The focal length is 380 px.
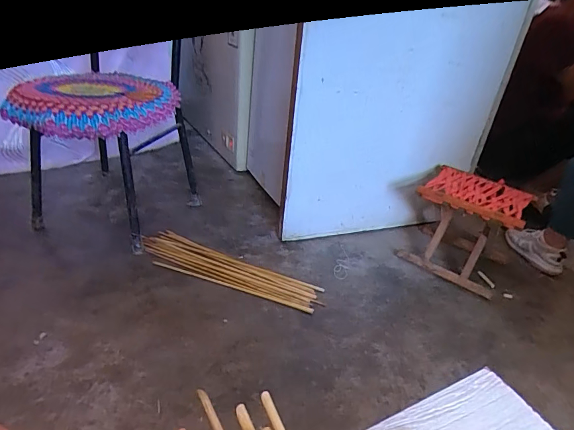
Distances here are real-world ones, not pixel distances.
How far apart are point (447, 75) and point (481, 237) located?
0.44 meters

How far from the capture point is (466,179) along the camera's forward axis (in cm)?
103.1

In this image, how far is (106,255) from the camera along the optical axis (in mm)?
1149

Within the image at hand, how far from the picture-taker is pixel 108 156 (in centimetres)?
144.1

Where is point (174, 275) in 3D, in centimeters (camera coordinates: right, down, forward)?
(-31.4, 17.0, 107.4)

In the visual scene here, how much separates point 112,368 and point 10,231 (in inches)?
28.27

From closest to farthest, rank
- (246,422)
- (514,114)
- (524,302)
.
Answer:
1. (246,422)
2. (524,302)
3. (514,114)

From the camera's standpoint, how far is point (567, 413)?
749 millimetres

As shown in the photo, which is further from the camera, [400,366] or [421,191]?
[421,191]

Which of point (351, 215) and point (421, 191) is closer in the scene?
point (421, 191)

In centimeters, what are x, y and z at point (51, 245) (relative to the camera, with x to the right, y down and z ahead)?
(-73.2, 9.4, 120.1)

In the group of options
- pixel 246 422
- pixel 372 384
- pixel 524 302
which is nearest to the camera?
pixel 246 422

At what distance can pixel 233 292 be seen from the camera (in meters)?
1.04

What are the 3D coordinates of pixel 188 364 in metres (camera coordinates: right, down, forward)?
(-0.209, 0.318, 0.816)

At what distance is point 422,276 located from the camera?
1.09 m

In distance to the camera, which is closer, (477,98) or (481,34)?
(481,34)

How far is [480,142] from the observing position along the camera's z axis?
1.14 m

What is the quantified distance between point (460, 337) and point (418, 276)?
0.23m

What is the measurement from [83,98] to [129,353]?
2.060 feet

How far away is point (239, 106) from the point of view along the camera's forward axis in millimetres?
2054

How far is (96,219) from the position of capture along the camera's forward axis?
4.221ft

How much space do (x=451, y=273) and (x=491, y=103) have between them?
0.49 m

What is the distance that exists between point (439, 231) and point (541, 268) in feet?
1.15
